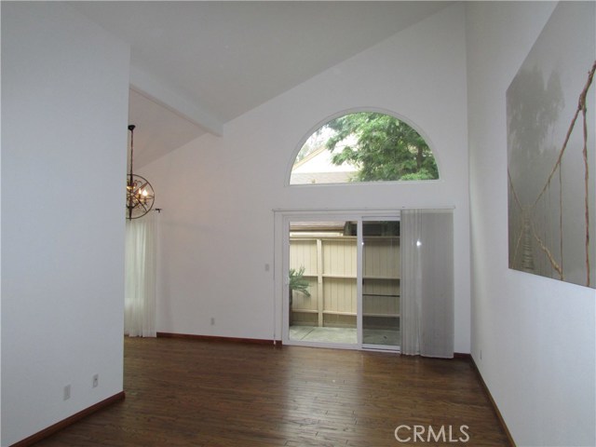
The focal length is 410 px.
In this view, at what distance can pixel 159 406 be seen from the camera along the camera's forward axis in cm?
376

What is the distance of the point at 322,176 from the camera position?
20.0 ft

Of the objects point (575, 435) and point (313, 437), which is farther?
point (313, 437)

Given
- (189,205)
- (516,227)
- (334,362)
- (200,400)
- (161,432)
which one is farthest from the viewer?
(189,205)

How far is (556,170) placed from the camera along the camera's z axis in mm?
1954

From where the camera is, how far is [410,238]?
223 inches

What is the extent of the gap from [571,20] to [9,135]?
3394 millimetres

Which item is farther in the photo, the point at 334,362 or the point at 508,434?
the point at 334,362

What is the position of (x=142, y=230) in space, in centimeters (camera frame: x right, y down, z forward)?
(-249, 11, 658)

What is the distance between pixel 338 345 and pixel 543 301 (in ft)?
12.7

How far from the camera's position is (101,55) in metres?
3.72

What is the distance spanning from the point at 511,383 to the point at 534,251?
1268mm

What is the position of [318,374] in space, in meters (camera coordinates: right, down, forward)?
(0.23, 1.73, 4.71)

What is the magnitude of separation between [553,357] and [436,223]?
3530 millimetres

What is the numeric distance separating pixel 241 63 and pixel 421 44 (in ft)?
8.46

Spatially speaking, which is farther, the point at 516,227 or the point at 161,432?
the point at 161,432

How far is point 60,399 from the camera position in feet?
10.8

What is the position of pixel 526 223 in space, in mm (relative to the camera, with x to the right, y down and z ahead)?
(1375, -3, 2479)

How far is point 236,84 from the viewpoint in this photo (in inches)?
213

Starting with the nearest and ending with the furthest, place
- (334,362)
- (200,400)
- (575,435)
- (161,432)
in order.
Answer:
(575,435)
(161,432)
(200,400)
(334,362)

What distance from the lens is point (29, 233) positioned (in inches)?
119

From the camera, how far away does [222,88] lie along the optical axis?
17.6 feet

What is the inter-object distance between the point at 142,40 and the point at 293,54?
1905mm
